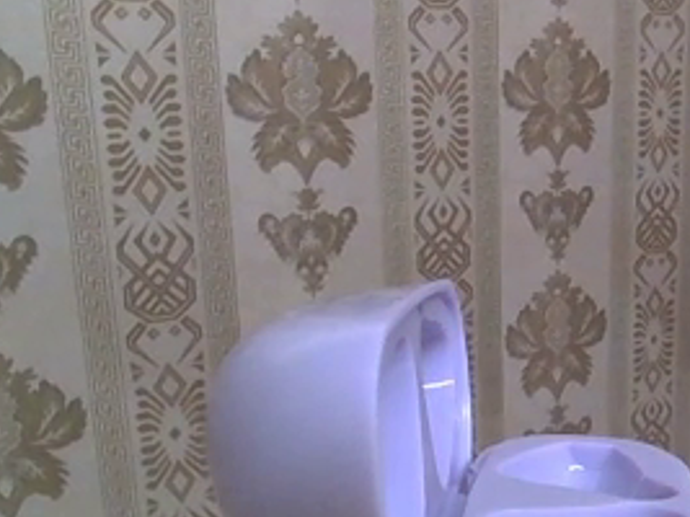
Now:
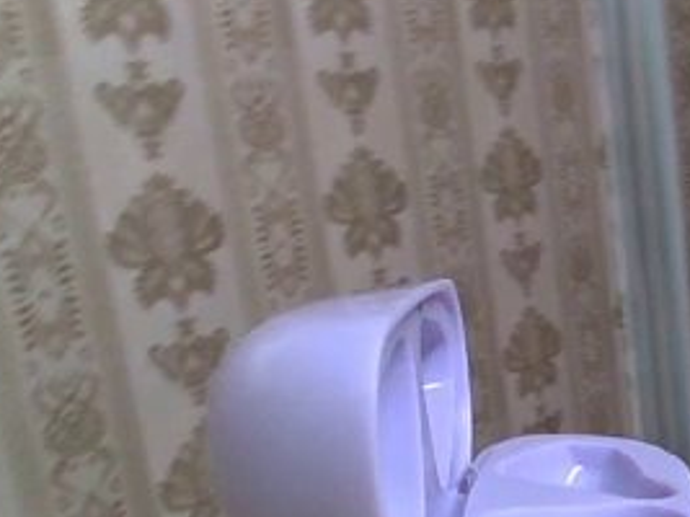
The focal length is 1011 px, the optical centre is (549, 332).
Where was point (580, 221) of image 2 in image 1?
out of view
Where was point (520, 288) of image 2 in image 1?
out of view
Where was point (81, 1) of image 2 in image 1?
out of view
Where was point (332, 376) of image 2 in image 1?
moved
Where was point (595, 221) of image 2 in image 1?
out of view
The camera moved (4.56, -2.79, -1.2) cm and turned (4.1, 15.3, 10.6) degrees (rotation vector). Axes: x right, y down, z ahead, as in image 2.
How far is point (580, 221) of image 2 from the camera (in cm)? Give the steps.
Match in image 1: out of view, so can't triangulate
Depth by eye ≈ 81.5 cm
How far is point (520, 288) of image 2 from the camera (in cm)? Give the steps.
Match in image 1: out of view, so can't triangulate
Depth by eye ≈ 76.0 cm
